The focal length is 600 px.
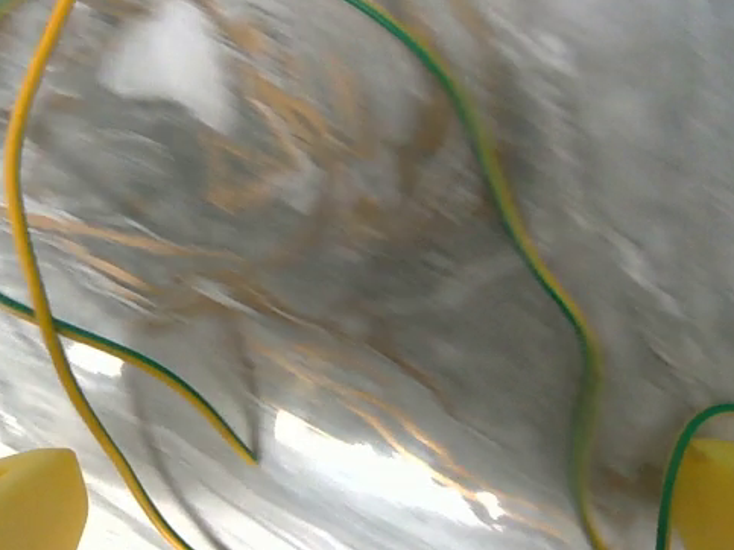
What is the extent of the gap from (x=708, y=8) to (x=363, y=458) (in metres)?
0.086

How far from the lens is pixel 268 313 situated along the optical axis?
0.098 meters

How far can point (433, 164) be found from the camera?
0.089 metres

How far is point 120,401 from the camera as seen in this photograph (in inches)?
4.15

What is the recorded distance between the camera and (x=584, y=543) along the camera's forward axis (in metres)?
0.100

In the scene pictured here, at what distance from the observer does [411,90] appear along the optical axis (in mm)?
87

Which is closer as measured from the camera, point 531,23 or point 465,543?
point 531,23

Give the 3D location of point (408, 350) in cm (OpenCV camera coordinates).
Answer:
(0.7, 1.2, 9.6)

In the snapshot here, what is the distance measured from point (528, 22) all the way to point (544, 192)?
2.5 centimetres

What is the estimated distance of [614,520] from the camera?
0.098 m

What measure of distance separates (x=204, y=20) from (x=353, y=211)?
37 millimetres

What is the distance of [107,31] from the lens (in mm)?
91

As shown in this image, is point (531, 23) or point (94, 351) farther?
point (94, 351)

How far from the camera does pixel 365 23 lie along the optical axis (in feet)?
0.282

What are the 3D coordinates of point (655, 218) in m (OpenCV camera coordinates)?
(0.043, -0.008, 0.087)

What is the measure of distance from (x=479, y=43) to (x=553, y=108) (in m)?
0.014
